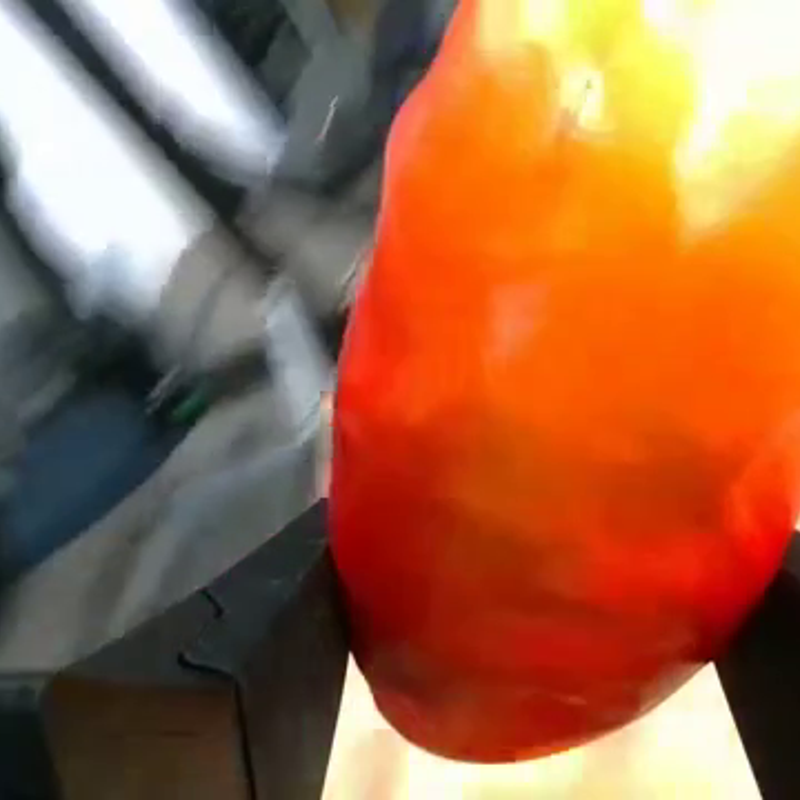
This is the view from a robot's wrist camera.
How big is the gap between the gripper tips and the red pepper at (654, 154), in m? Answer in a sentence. The red pepper at (654, 154) is located 0.065 m from the end effector's fingertips.
